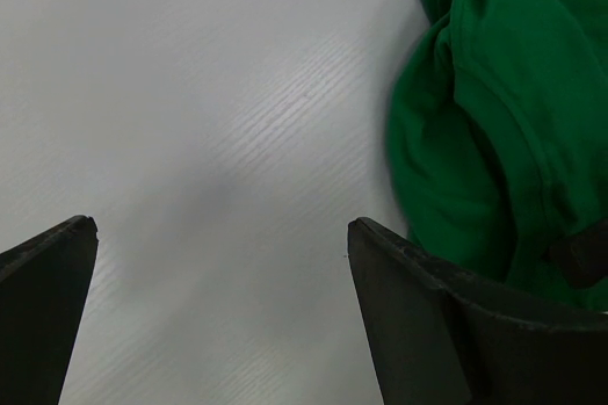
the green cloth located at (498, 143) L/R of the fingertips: Right.
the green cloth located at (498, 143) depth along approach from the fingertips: 4.2 in.
